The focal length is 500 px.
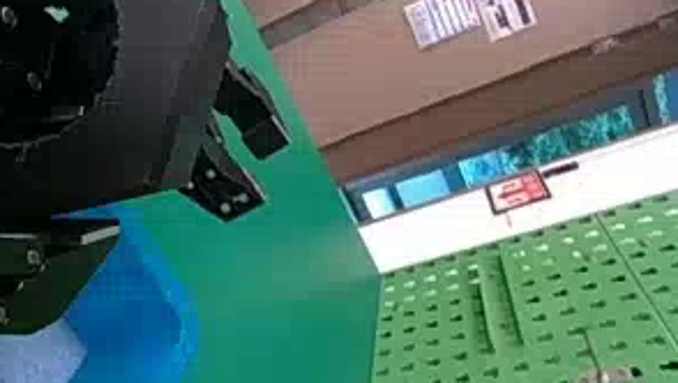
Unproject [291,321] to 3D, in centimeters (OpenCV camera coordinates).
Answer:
(-7.1, 19.3, 74.3)

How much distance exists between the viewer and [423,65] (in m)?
2.391

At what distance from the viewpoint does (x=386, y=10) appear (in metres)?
2.316

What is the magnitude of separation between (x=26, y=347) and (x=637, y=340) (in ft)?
2.668

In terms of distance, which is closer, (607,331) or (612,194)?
(607,331)

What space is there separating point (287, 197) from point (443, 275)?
43.6cm

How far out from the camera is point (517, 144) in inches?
122.32

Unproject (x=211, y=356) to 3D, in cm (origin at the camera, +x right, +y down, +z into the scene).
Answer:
(-14.1, 18.0, 54.5)

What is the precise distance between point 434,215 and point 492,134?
3.752 feet

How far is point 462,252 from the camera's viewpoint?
1160 mm

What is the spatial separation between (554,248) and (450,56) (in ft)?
4.986

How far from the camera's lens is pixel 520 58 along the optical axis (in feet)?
7.611

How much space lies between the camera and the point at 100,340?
0.385 m

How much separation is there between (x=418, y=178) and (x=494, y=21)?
1242 millimetres

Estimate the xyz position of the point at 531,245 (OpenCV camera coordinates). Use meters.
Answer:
(0.410, 0.115, 1.083)

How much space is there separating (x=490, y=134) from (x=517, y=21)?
55.6 centimetres

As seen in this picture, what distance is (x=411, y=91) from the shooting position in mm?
2448

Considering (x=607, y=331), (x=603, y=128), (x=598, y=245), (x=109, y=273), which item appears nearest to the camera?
(x=109, y=273)

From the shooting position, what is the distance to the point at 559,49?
2.284m

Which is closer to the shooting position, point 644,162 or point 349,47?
point 644,162

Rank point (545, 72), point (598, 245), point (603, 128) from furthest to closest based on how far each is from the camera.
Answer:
point (603, 128), point (545, 72), point (598, 245)

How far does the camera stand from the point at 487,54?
91.82 inches

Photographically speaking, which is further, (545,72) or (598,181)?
(545,72)
